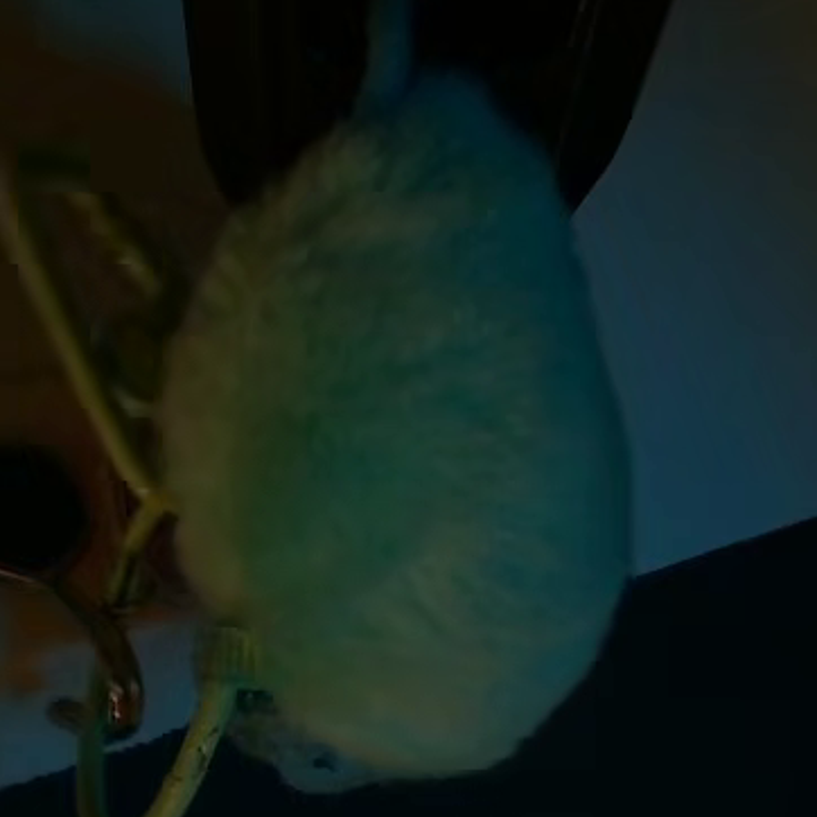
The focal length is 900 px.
* **width of the pom-pom seen at (400,470):** 3.6 centimeters
* **the pom-pom seen at (400,470) size along longest axis:** 5.1 centimeters
